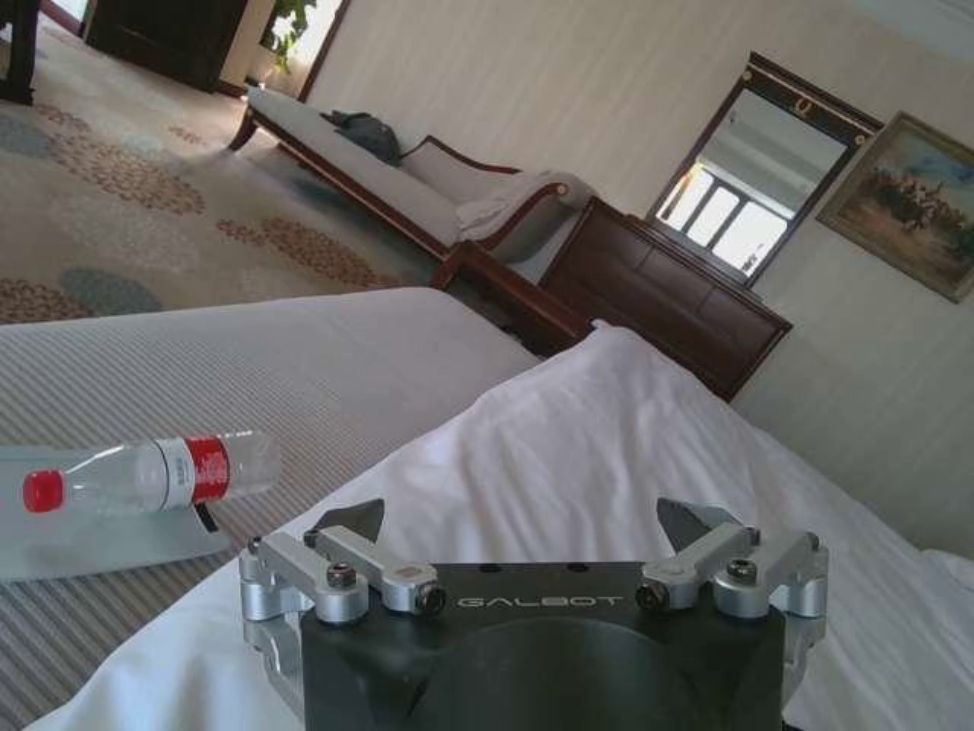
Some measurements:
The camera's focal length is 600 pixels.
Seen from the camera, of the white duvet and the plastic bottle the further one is the white duvet.
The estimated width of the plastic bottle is 5.9 centimeters.
